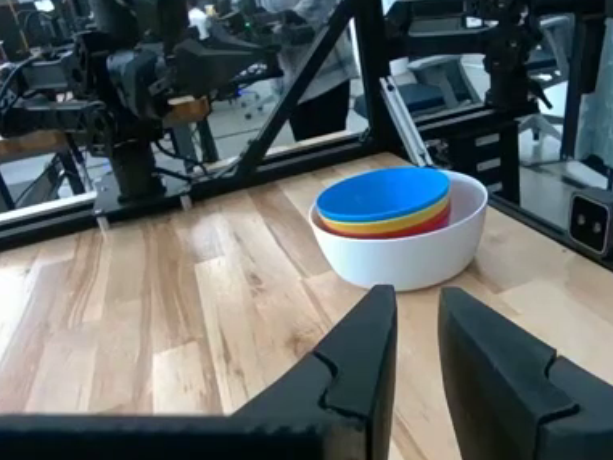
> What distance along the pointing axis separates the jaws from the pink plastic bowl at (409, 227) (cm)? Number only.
29.8
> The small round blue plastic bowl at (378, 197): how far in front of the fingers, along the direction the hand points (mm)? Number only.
403
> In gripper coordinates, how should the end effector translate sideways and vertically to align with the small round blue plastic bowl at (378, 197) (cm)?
left 0.7, down 9.1
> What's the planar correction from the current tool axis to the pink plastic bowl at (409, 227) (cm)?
right 1.7, down 8.6
